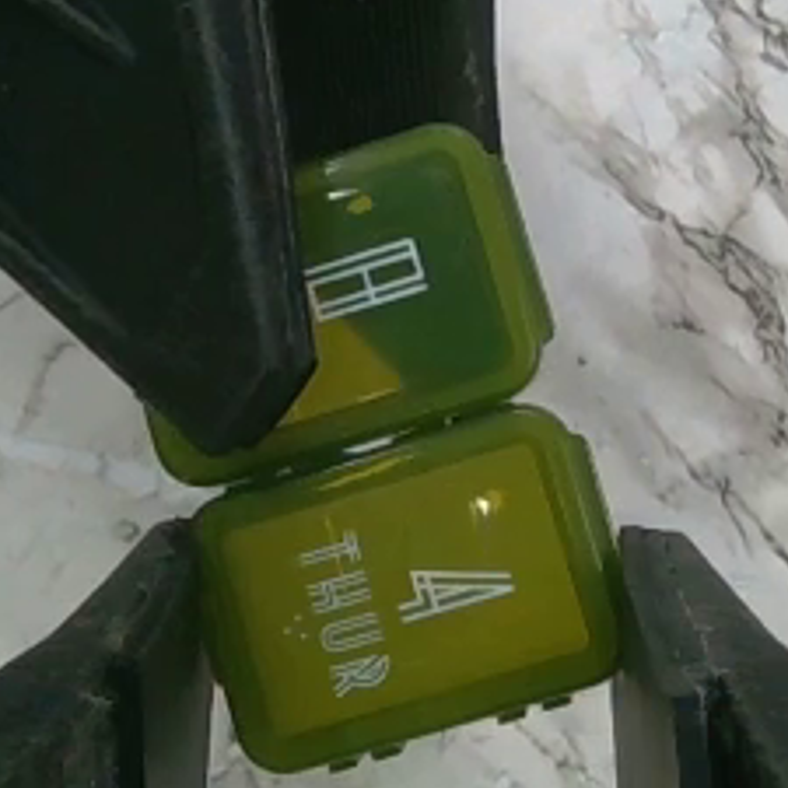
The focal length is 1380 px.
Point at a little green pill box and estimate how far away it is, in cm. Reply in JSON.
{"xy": [401, 593], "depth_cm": 13.4}
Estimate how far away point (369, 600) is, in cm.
13.4
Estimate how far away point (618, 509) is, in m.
0.319
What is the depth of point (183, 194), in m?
0.123
